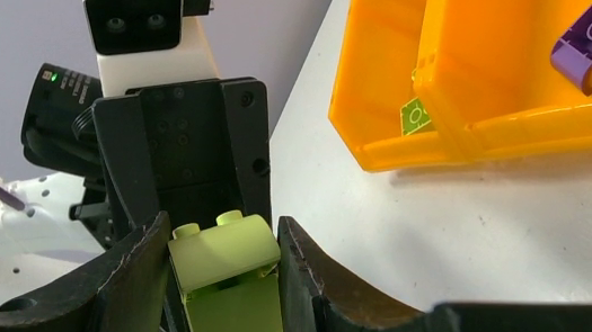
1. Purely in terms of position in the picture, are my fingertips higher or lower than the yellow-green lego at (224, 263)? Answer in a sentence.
In the picture, the fingertips appear higher than the yellow-green lego at (224, 263).
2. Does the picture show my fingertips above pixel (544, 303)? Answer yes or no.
Yes.
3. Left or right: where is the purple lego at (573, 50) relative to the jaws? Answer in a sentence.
Horizontally, the purple lego at (573, 50) is offset from the gripper to the right.
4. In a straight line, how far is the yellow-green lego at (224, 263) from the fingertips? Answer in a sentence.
Distance from the claw tips to the yellow-green lego at (224, 263) is estimated at 21 mm.
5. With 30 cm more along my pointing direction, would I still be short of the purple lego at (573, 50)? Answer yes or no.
No
